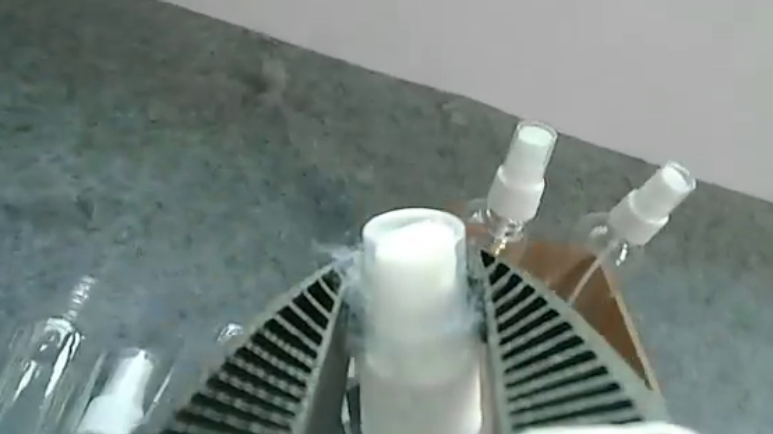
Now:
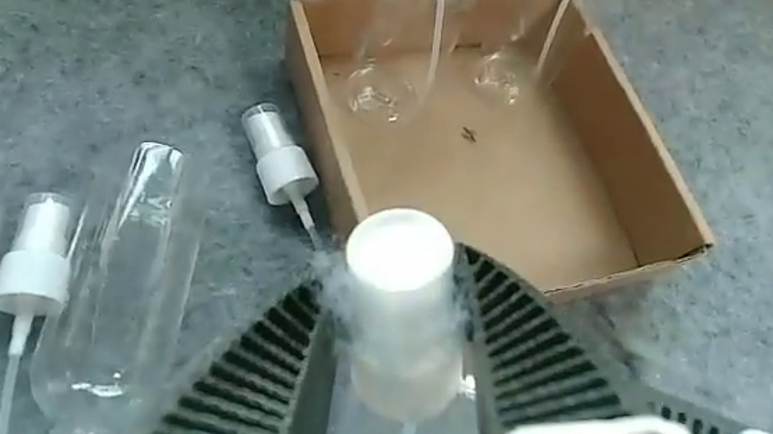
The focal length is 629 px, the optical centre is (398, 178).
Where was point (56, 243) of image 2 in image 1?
[138, 395]
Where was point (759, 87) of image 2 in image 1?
[759, 364]
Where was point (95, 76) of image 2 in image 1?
[197, 252]
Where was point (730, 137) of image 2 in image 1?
[728, 407]
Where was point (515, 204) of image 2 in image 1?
out of view
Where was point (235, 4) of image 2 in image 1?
[317, 211]
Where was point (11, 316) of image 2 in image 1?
out of view
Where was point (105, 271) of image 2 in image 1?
hidden
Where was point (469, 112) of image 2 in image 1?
hidden
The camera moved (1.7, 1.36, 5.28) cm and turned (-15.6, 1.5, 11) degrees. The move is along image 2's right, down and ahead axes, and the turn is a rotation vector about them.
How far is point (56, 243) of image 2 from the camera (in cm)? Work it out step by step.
Same point in image 1: (138, 395)
Lens distortion: small
Without the rotation = (138, 395) rotated by (15.6, -1.5, -11) degrees = (164, 262)
Disparity in x = 164 - 56 = 108 px
Pixels from centre = 164 - 398 = -234 px
Depth = (focal length · move right - pixels from centre · move ahead) / disparity = (629 · 1.7 - (-234) · 5.28) / 108 = (1069.3 - (-1235.52)) / 108 = 2304.82 / 108 = 21.3 cm
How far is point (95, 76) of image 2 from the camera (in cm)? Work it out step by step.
Same point in image 1: (197, 252)
Lens distortion: small
Without the rotation = (197, 252) rotated by (15.6, -1.5, -11) degrees = (181, 120)
Disparity in x = 181 - 95 = 86 px
Pixels from centre = 181 - 398 = -217 px
Depth = (focal length · move right - pixels from centre · move ahead) / disparity = (629 · 1.7 - (-217) · 5.28) / 86 = (1069.3 - (-1145.76)) / 86 = 2215.06 / 86 = 25.8 cm
